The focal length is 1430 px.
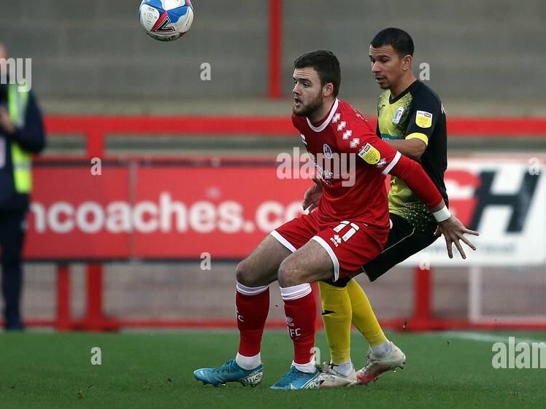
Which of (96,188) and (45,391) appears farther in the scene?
(96,188)

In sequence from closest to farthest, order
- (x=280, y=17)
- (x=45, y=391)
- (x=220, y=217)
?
(x=45, y=391) < (x=220, y=217) < (x=280, y=17)

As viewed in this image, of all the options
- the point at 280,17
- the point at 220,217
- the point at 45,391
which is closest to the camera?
the point at 45,391

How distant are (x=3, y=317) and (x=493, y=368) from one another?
4667 millimetres

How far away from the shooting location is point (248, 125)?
12292 mm

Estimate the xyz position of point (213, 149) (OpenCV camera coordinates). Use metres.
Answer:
(-0.66, -0.61, 15.81)

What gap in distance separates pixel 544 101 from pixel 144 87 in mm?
5034

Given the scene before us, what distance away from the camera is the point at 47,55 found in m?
18.0

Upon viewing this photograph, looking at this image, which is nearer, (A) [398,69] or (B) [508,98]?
(A) [398,69]

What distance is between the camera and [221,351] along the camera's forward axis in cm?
986

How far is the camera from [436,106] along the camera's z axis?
7.46 metres

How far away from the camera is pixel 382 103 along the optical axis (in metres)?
7.73

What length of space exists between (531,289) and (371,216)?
5171 millimetres

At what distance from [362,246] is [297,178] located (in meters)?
4.31

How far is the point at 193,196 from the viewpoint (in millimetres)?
11548

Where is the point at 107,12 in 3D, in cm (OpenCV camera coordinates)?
(-206, -239, 1786)

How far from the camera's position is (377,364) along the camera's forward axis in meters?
7.60

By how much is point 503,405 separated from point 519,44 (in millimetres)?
11844

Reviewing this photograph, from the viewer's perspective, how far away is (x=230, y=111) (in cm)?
1743

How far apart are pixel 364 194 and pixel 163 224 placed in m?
4.49

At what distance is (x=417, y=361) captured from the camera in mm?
9205

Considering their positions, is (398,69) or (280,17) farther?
(280,17)

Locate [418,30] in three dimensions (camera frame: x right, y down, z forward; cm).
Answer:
(184, -220, 1798)
